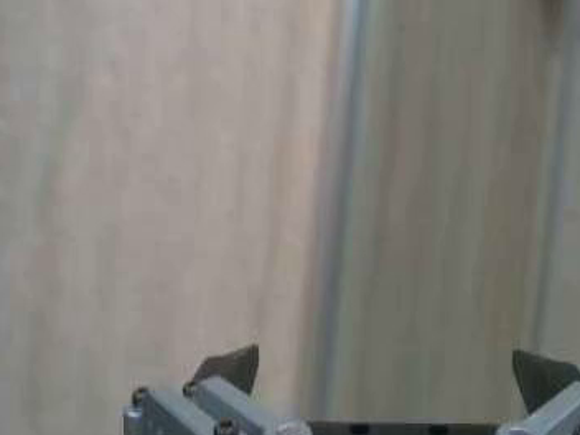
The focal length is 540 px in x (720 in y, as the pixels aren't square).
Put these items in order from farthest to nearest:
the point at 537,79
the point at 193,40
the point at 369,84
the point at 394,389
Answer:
the point at 369,84 → the point at 394,389 → the point at 193,40 → the point at 537,79

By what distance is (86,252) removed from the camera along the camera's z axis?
0.681 meters

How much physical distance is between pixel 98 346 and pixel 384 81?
1.634 ft

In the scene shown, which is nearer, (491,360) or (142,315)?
(491,360)

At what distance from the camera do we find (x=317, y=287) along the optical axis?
35.45 inches

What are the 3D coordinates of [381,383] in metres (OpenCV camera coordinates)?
(0.144, 0.190, 0.822)

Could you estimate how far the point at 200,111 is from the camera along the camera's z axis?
75.2 cm

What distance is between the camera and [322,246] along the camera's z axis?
0.896 metres

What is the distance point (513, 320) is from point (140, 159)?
49.9cm

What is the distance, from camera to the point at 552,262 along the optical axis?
62.5cm

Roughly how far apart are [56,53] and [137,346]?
0.954 feet

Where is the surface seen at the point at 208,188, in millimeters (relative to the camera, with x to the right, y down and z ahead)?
(-110, -32, 774)

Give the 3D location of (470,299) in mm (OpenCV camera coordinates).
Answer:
(247, 82, 706)

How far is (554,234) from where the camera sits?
0.622 meters

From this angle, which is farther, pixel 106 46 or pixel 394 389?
pixel 394 389

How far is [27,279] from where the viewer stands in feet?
2.119

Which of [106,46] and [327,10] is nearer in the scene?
[106,46]

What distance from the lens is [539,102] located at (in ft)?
2.093

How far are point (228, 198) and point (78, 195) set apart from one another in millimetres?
204

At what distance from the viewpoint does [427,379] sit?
757mm

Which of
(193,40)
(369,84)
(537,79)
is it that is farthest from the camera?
(369,84)

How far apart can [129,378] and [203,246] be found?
0.159 meters

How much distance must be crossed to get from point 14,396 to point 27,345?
44 millimetres
